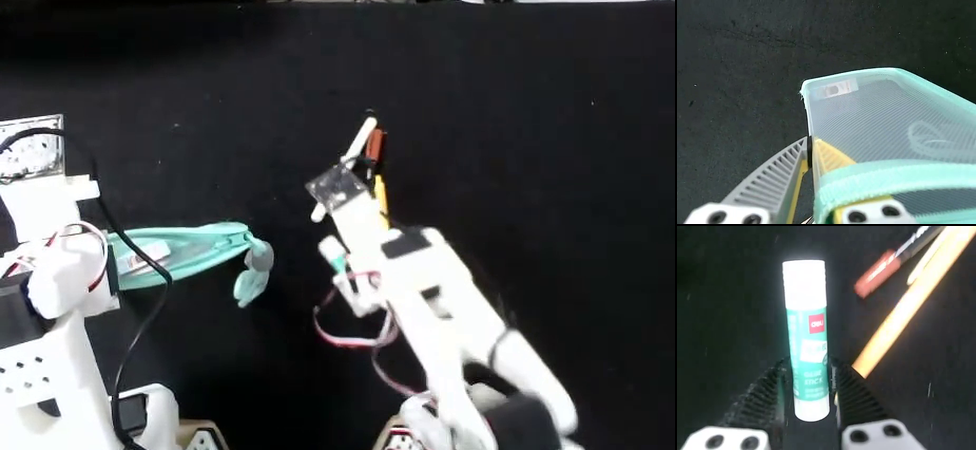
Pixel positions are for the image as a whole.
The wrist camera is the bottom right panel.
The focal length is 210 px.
How far does the red-capped pen at (880, 270) lie from the point of view of this shot?
About 11.1 cm
Give me the depth of pixel (863, 317).
About 13.0 cm
Depth-wise, the glue at (804, 310) or pixel (725, 343): which comes first?
The glue at (804, 310)
What's the camera's distance to the orange pencil at (911, 301)?
About 11.7 cm
Is it pixel (715, 385) or pixel (692, 267) that's farther from the camera?
Pixel (715, 385)
Estimate the real-world distance between the orange pencil at (911, 301) and pixel (863, 317).
About 2.8 cm
